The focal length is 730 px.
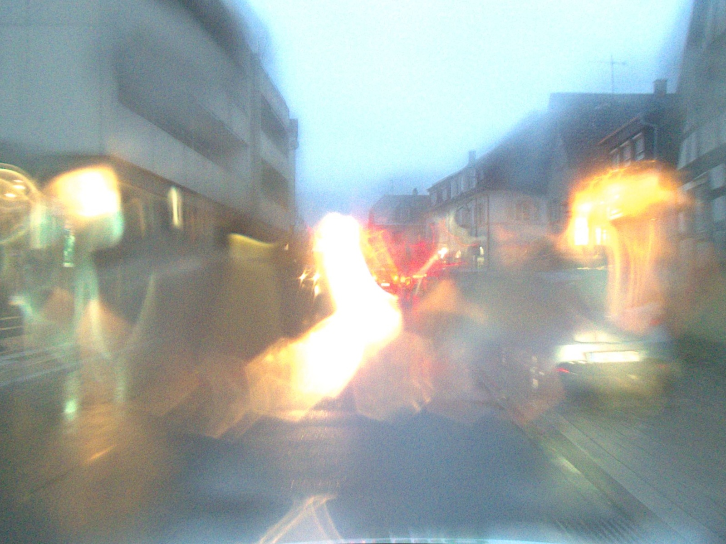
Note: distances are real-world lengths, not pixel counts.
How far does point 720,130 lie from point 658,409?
30.8 ft

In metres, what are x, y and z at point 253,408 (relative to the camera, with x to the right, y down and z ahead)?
(-1.20, 1.43, 8.10)

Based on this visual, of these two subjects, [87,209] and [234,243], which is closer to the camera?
[87,209]

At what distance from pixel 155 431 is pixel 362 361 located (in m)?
5.51

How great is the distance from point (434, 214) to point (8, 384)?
65905 millimetres

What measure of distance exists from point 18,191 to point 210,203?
7466mm

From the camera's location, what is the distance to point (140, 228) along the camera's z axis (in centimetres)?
2379

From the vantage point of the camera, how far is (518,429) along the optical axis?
24.0 ft

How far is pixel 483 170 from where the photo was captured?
2342 inches

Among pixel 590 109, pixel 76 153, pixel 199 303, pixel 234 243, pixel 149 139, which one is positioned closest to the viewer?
pixel 76 153

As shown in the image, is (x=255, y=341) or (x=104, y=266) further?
(x=255, y=341)

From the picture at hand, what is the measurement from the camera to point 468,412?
789cm

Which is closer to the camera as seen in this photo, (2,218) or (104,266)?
(2,218)

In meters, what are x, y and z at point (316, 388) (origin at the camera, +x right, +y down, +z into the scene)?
(-0.60, 1.43, 9.48)

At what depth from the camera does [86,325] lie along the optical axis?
2010 centimetres

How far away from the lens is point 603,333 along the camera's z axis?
8.32m

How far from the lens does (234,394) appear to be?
8897 millimetres

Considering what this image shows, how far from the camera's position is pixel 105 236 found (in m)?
20.9

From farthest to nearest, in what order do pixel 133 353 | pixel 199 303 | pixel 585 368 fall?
pixel 199 303 > pixel 133 353 > pixel 585 368

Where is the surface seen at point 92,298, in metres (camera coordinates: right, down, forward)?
(-7.50, 0.70, 20.68)

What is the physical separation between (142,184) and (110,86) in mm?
2958

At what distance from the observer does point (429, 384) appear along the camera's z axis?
32.5 feet

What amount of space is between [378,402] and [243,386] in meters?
2.17
